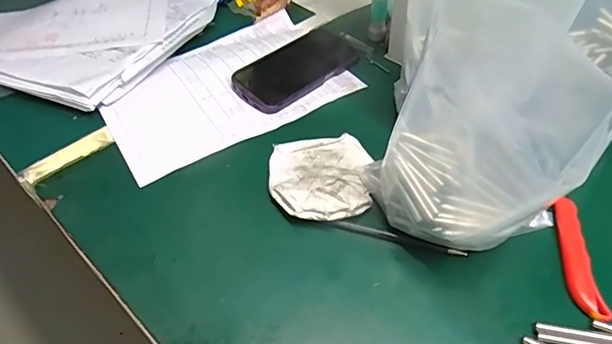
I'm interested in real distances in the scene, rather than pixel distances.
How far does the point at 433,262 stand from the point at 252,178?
19.6 centimetres

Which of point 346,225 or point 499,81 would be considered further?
point 346,225

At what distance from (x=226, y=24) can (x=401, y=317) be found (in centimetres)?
52.5

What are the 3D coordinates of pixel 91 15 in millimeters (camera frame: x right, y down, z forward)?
(-326, -239, 701)

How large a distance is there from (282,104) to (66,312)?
62.63 inches

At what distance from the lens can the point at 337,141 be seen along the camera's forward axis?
1.659ft

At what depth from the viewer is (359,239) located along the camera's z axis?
0.423m

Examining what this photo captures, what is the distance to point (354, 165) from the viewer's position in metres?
0.488

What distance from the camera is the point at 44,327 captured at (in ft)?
5.650

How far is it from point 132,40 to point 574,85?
0.568m

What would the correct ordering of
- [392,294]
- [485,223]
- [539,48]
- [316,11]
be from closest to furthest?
[539,48] → [485,223] → [392,294] → [316,11]

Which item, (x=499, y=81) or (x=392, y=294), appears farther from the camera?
(x=392, y=294)

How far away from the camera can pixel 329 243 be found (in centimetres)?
42.1

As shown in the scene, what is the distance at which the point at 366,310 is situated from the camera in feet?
1.236

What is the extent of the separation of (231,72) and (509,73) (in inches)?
15.03

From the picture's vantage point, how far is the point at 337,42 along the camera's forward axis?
634 millimetres

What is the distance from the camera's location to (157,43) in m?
0.638

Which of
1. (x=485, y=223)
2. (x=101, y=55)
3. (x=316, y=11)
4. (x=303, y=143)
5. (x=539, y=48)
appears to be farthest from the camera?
(x=316, y=11)

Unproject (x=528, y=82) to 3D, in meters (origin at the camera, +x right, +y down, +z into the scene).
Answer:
(0.135, -0.054, 0.279)

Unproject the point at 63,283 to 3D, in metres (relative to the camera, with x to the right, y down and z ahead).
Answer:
(-0.921, 0.426, 1.753)

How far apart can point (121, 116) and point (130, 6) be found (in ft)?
0.889

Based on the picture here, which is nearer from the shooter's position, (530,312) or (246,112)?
(530,312)

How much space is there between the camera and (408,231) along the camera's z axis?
402 millimetres
